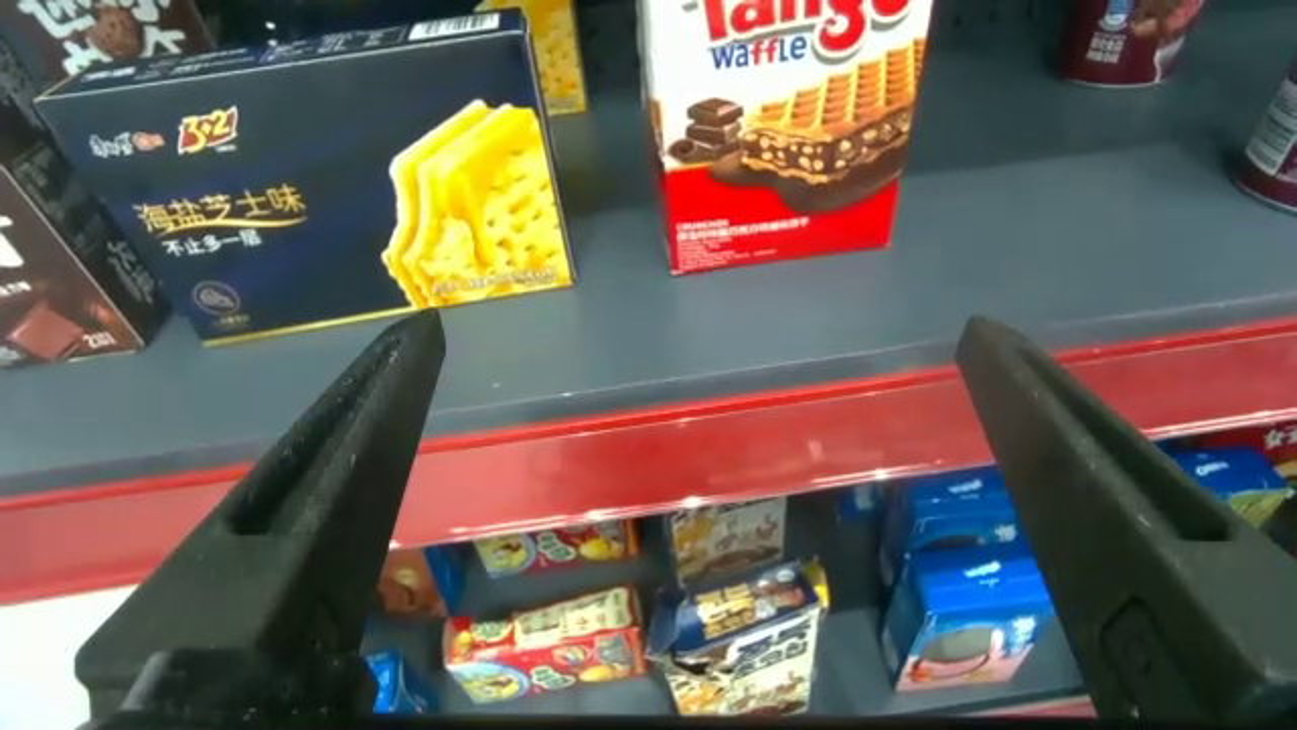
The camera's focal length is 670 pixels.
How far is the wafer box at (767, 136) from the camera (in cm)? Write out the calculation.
Real size: about 10.1 cm
Endpoints: (653, 136), (910, 136)
Size in the image = 910 - 653 = 257 px
Depth = focal length * real size / size in the image = 670 * 10.1 / 257 = 26.3 cm
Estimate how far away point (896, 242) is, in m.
0.30
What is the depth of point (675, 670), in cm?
44.1
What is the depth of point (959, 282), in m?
0.27
